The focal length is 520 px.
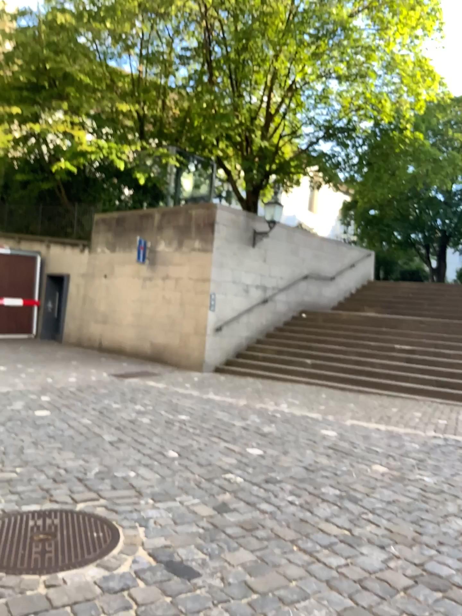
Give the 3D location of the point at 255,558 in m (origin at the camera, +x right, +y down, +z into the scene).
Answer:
(0.13, 1.35, 2.71)

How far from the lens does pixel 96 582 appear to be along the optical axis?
231 cm

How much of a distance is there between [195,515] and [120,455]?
1.40 meters

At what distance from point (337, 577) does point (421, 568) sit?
1.62ft

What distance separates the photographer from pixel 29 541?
267 centimetres

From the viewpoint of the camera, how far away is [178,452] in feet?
15.3

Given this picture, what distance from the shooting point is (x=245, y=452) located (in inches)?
188

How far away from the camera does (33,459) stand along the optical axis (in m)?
4.18

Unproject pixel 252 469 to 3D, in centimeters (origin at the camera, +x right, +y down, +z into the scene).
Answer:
(19, 140, 430)

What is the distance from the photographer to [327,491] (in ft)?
12.6

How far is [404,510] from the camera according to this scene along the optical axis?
353cm

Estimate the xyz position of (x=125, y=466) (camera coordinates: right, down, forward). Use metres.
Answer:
(-0.84, 1.33, 4.15)

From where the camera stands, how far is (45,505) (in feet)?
10.7

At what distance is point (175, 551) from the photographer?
2719mm
